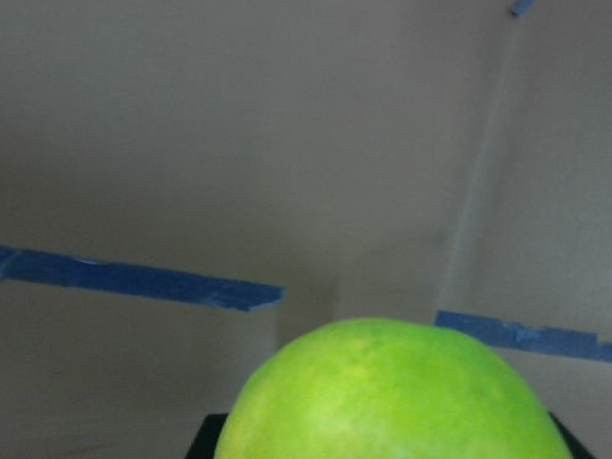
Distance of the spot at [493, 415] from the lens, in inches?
Approximately 5.0 inches.
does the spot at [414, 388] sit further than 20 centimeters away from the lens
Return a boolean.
False
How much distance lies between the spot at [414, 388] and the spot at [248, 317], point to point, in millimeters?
approx 65 millimeters
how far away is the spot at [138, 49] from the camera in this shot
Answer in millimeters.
155 millimeters or so.
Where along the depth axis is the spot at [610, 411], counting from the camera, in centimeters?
It's 19.6 centimeters away.
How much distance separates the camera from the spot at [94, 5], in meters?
The depth is 0.152 meters.
